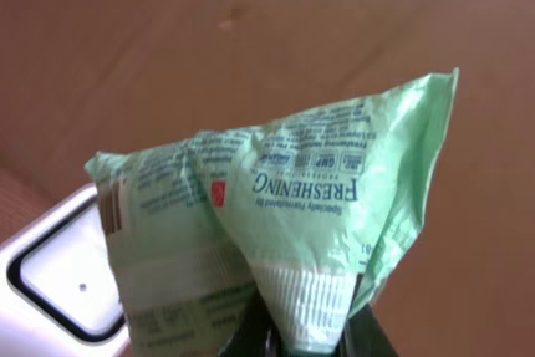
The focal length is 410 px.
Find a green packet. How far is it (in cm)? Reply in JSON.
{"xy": [279, 203], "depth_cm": 7.8}
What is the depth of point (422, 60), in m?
0.315
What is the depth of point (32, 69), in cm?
32.8
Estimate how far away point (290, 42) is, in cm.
31.5
